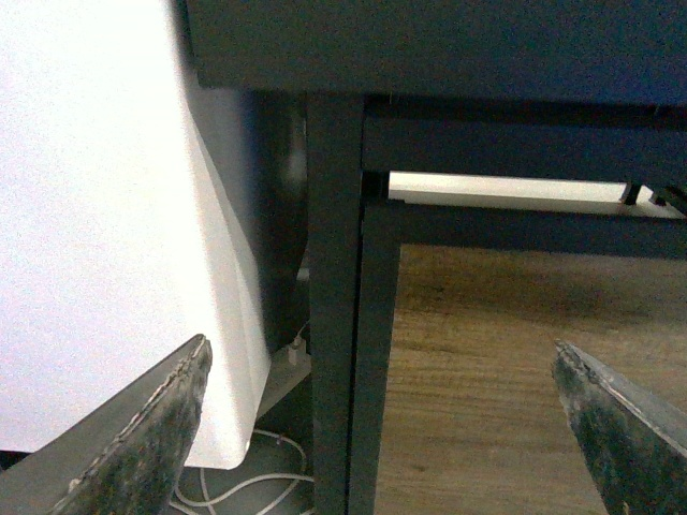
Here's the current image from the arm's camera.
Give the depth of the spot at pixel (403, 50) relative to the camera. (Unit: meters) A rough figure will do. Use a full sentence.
The spot at pixel (403, 50) appears at a camera distance of 0.19 m.

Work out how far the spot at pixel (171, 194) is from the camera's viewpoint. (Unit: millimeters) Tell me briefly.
The depth of the spot at pixel (171, 194) is 242 mm.

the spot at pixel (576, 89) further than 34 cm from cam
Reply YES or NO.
NO

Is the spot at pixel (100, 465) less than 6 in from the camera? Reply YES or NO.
YES

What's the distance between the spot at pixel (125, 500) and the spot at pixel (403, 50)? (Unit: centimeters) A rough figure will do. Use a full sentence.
The actual distance between the spot at pixel (125, 500) and the spot at pixel (403, 50) is close to 19 cm.

